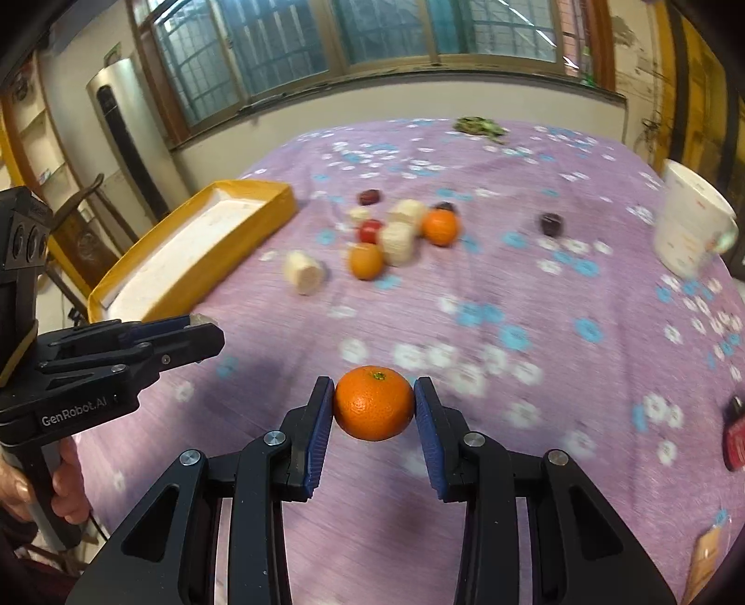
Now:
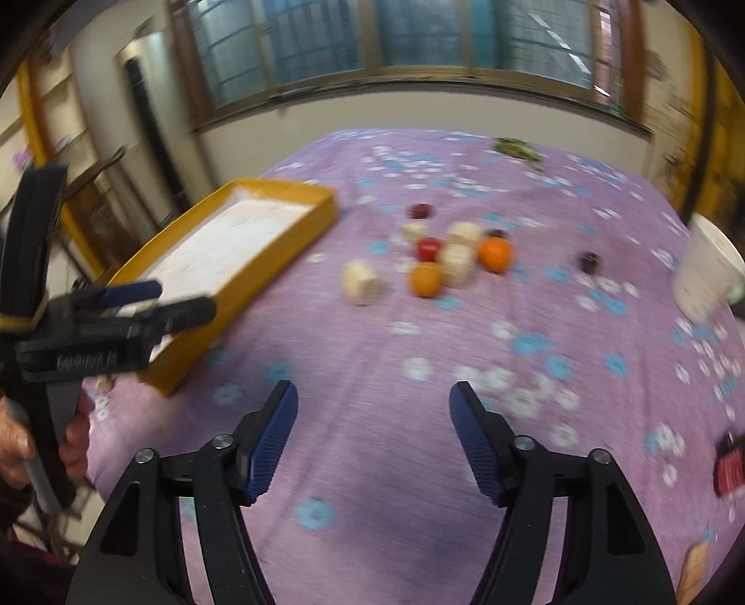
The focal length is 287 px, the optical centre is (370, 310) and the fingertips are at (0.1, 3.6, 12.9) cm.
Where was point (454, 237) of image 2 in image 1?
[394, 216]
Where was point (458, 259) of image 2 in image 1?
[394, 236]
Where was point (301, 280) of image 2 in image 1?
[249, 276]
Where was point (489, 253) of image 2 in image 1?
[432, 226]
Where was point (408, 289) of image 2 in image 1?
[349, 273]
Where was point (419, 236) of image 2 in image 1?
[363, 220]
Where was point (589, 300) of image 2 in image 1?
[552, 264]
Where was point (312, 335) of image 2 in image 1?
[255, 327]
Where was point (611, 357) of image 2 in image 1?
[581, 322]
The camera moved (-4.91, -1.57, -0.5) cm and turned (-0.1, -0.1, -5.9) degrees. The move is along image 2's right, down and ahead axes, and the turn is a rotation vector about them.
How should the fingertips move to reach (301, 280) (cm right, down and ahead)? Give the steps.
Same point in image 1: (249, 276)
Lens distortion: too large to triangulate
Depth ≈ 28.9 cm
Right of the camera ≈ -7.1 cm
Down from the camera ≈ -3.1 cm
From the fingertips = (right, down, depth) - fingertips = (-7.1, -3.1, 28.9) - (0.1, 3.6, 12.9) = (-7.2, -6.7, 16.0) cm
Between the fingers? no
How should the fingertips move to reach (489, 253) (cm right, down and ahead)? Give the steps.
Same point in image 1: (432, 226)
Lens distortion: too large to triangulate
Depth ≈ 24.7 cm
Right of the camera ≈ 11.0 cm
Down from the camera ≈ -5.3 cm
From the fingertips = (right, down, depth) - fingertips = (11.0, -5.3, 24.7) - (0.1, 3.6, 12.9) = (10.9, -8.9, 11.8) cm
Between the fingers? no
